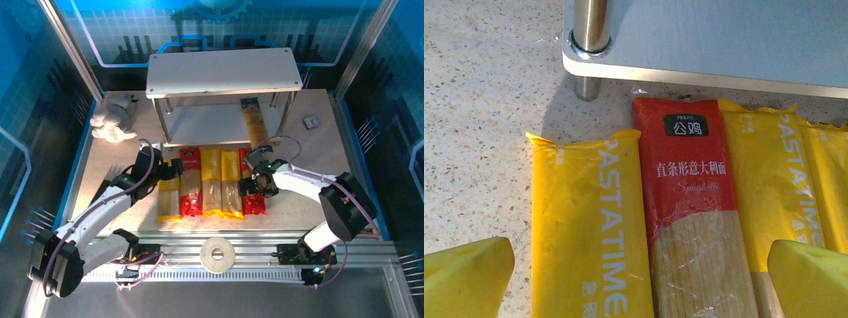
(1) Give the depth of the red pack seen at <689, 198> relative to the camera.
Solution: approximately 20.1cm
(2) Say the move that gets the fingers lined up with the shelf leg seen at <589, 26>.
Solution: 3.2cm left, 7.4cm up
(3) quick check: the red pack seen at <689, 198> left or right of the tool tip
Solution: right
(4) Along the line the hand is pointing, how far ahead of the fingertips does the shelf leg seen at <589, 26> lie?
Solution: approximately 11.1cm
